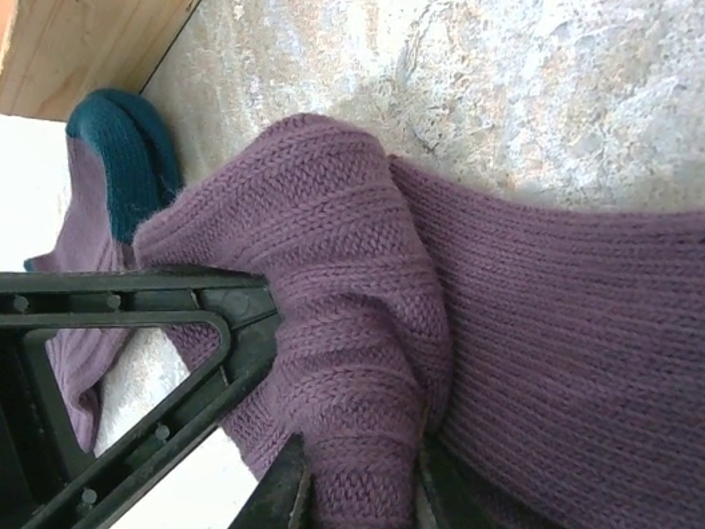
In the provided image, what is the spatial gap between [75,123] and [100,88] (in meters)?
0.016

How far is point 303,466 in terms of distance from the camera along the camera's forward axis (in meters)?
0.077

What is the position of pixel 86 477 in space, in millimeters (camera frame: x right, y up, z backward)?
(-45, -36, -87)

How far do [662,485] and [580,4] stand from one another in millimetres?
72

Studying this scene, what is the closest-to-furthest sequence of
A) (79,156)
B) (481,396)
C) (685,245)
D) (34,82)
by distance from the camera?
(685,245)
(481,396)
(34,82)
(79,156)

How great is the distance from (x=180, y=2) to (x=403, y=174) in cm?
11.6

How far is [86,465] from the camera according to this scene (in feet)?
0.378

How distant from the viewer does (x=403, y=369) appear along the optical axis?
3.35 inches

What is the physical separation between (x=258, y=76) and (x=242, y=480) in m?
0.124

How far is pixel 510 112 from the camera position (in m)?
0.090

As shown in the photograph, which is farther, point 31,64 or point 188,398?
point 31,64

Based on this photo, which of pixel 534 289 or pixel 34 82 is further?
pixel 34 82

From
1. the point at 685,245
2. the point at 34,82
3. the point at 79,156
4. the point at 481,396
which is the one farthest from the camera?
the point at 79,156

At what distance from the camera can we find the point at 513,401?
0.088 metres

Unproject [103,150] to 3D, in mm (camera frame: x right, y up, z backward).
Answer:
(-82, 38, -172)

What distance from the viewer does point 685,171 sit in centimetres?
7.0

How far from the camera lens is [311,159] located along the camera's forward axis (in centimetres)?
8.8

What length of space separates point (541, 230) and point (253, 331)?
0.055m

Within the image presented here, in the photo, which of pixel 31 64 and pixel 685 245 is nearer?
pixel 685 245

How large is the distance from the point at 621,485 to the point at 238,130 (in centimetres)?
13.3

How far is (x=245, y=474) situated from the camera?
16.5 centimetres

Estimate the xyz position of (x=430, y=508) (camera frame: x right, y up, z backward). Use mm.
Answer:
(10, -31, -66)

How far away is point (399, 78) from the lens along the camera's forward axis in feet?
0.356
